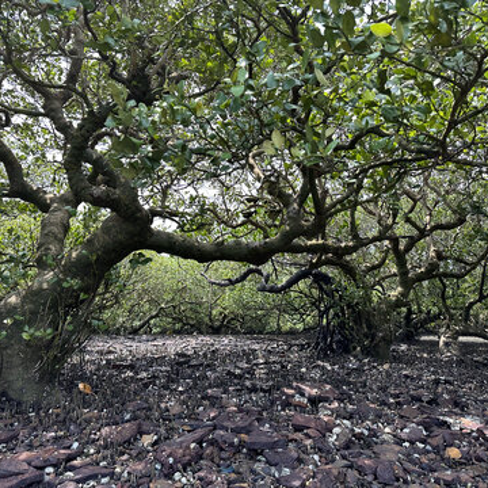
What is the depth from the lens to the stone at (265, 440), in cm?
279.5
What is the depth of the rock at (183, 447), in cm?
263.7
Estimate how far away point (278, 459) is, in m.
2.627
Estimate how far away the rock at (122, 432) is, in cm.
293.6
